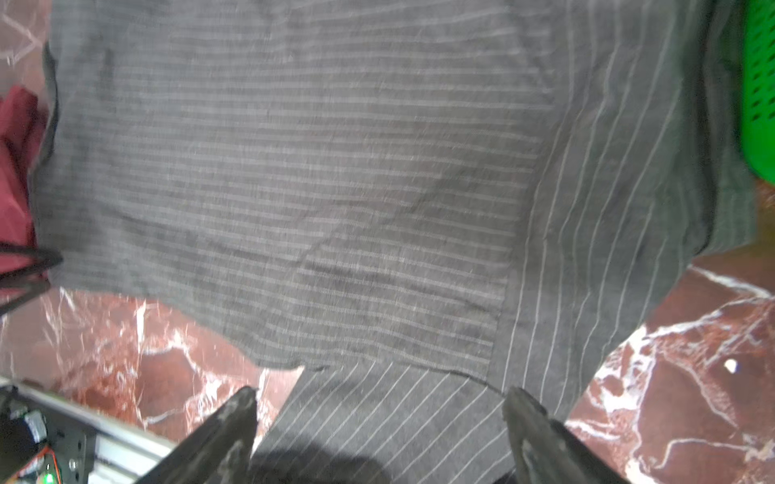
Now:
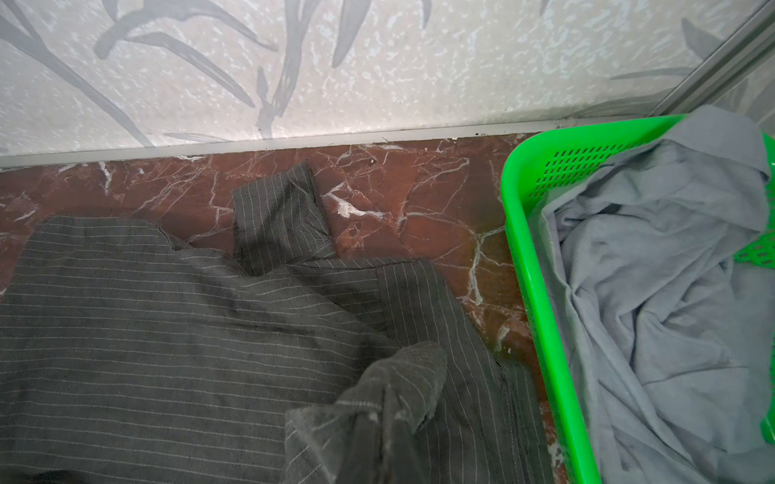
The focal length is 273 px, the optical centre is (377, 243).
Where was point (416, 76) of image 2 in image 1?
out of view
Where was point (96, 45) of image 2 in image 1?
out of view
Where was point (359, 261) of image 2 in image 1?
out of view
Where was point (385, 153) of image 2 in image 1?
out of view
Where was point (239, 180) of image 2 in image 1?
out of view
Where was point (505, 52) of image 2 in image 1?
out of view
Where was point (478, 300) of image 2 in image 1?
out of view
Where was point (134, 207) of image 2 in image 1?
out of view
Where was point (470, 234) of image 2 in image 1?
out of view
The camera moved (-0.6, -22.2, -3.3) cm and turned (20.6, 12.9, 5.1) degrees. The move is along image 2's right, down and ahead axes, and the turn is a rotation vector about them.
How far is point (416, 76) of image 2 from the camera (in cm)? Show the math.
In image 1: out of view, so can't triangulate
Depth by eye: about 36.0 cm
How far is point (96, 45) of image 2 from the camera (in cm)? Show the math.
In image 1: out of view, so can't triangulate
Depth by eye: about 31.5 cm
